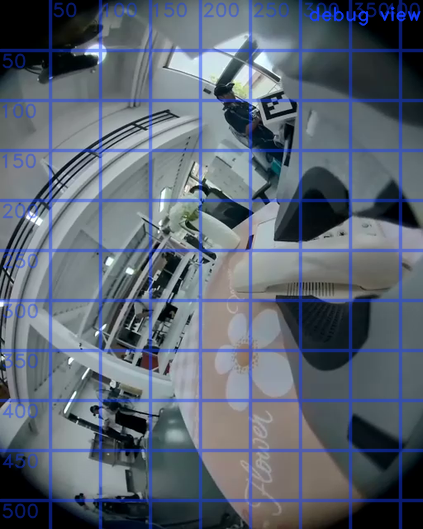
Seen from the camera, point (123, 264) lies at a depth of 5.8 ft.
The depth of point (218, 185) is 11.6 ft.
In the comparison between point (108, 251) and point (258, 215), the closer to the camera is point (258, 215).
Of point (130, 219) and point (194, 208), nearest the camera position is point (194, 208).
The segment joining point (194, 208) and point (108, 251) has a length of 11.5 ft.
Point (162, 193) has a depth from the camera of 10.5 ft.
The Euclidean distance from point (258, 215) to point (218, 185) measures 12.8 ft.
